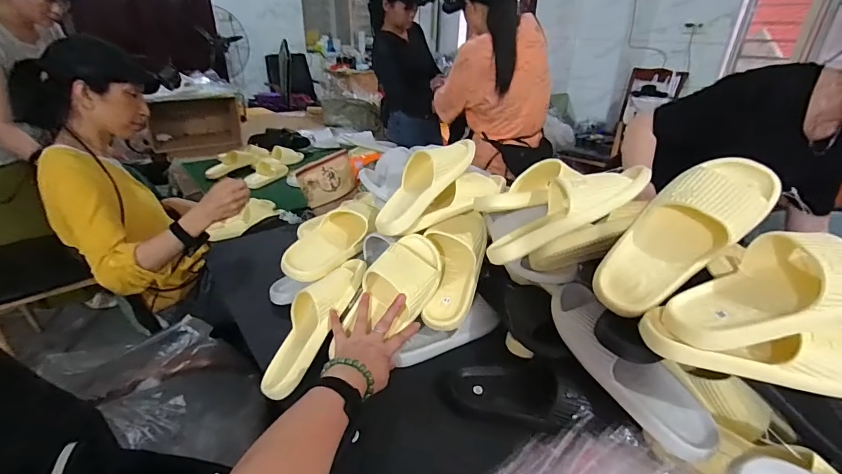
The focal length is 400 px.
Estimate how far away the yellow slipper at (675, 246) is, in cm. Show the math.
Edge pixels: (599, 300), (765, 166)
Physical size parallel to the image plane ~ 27.0 cm
Size in pixels = sqrt((765 - 599)**2 + (300 - 166)**2) = 213 px
Distance = focal length * physical size / size in pixels = 400 * 27.0 / 213 = 50.7 cm
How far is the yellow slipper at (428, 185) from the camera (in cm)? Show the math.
Edge pixels: (466, 139), (379, 233)
Physical size parallel to the image plane ~ 23.1 cm
Size in pixels = sqrt((466 - 379)**2 + (233 - 139)**2) = 128 px
Distance = focal length * physical size / size in pixels = 400 * 23.1 / 128 = 72.2 cm
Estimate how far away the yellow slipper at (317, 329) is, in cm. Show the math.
Edge pixels: (359, 258), (266, 397)
Physical size parallel to the image plane ~ 26.9 cm
Size in pixels = sqrt((359 - 266)**2 + (397 - 258)**2) = 167 px
Distance = focal length * physical size / size in pixels = 400 * 26.9 / 167 = 64.4 cm
